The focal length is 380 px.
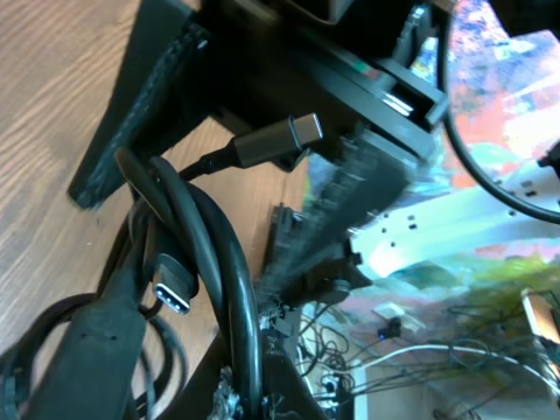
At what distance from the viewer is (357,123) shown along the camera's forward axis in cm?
12.5

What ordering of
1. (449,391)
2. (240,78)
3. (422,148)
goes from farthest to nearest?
(449,391), (240,78), (422,148)

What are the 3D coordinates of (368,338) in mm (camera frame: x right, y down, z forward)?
(417, 616, 1840)

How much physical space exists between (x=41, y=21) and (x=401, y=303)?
5.027 feet

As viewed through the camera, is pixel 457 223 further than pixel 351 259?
No

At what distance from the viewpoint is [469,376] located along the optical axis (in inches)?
63.38

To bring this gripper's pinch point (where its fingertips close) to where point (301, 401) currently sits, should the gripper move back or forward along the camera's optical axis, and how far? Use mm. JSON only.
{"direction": "back", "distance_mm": 36}

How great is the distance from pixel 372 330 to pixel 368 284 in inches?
58.82

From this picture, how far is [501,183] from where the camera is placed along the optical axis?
14.64 inches

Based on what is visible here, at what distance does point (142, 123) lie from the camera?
0.454 ft

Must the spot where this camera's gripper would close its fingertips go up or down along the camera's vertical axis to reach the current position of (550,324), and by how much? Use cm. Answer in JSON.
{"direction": "down", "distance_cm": 36.0}

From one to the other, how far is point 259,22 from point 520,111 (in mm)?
904

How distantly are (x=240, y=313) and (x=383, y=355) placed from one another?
184.7cm

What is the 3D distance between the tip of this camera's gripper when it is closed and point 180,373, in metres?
0.36

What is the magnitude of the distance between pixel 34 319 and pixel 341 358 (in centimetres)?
167.7

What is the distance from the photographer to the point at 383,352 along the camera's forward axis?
1765 mm

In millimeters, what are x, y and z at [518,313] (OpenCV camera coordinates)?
(902, 392, 1493)

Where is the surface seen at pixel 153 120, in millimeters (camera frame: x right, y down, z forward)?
(-50, -35, 147)

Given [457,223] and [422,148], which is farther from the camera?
[457,223]

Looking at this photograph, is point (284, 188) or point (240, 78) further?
point (284, 188)

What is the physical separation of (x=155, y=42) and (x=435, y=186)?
109.9cm

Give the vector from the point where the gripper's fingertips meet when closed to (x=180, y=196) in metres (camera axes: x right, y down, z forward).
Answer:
(-0.019, -0.037, 0.005)

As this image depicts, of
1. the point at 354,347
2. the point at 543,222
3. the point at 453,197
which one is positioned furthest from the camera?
the point at 354,347

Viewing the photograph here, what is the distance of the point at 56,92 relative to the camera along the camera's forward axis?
0.46m

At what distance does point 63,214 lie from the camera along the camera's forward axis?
0.40 meters

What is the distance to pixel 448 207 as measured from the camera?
39.1cm

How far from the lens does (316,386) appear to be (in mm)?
1687
